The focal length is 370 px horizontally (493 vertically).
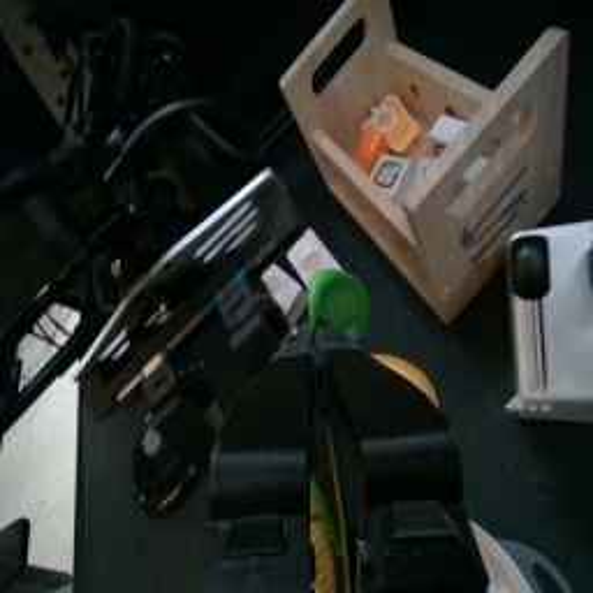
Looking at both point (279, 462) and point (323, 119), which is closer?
point (279, 462)

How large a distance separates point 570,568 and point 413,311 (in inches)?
7.58

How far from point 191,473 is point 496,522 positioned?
31.1cm

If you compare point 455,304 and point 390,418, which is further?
point 455,304

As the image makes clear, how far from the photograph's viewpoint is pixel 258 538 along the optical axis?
70 millimetres

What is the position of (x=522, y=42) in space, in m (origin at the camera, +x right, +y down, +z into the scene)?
(0.267, -0.225, 0.424)

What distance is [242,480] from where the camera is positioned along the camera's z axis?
0.071m

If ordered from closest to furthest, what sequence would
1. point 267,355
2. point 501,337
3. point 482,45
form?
point 267,355, point 501,337, point 482,45

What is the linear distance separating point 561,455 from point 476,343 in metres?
0.090

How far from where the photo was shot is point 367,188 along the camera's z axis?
1.075 feet

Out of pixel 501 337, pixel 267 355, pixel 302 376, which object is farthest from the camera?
pixel 501 337

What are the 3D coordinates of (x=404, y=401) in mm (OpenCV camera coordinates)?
(25, 18, 85)

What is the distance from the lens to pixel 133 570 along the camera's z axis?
428 millimetres

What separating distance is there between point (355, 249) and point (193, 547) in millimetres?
315

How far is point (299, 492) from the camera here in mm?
71

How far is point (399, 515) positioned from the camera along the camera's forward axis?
7.1 cm

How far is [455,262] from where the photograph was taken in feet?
0.956

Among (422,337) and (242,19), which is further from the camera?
(242,19)

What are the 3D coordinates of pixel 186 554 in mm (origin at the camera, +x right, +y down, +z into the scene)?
(-121, 214, 399)

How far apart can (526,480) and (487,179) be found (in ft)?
0.568

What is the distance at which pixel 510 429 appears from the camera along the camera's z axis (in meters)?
0.292

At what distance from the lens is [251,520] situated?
0.233 ft
